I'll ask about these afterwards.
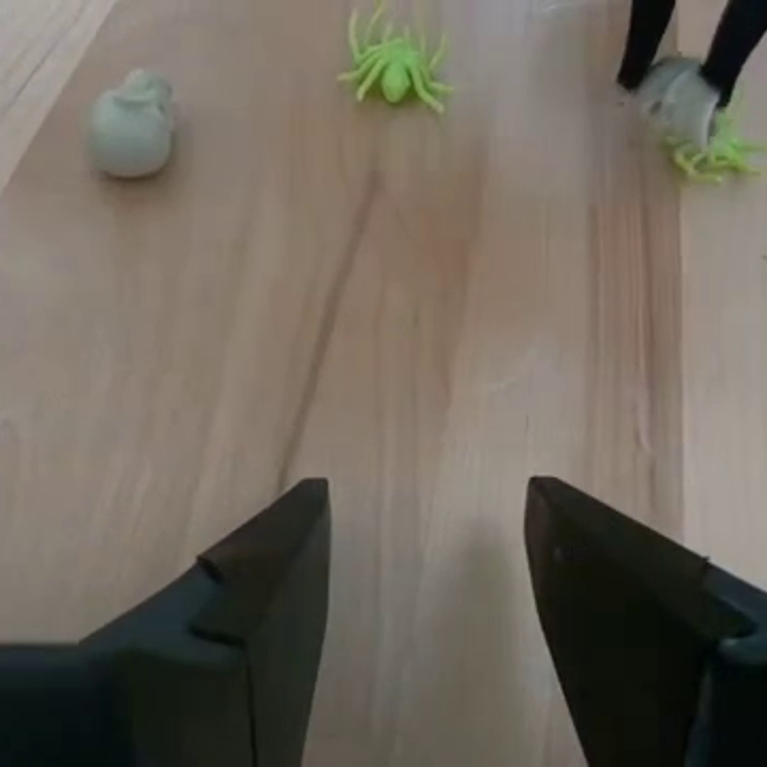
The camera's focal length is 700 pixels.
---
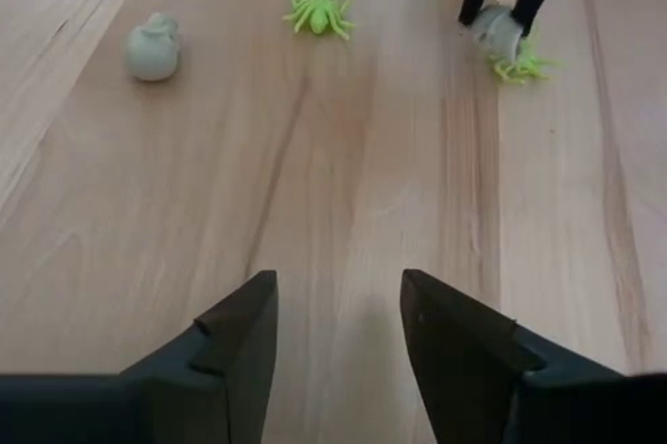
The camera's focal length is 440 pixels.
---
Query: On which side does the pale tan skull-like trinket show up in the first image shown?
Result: left
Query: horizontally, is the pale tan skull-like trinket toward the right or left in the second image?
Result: left
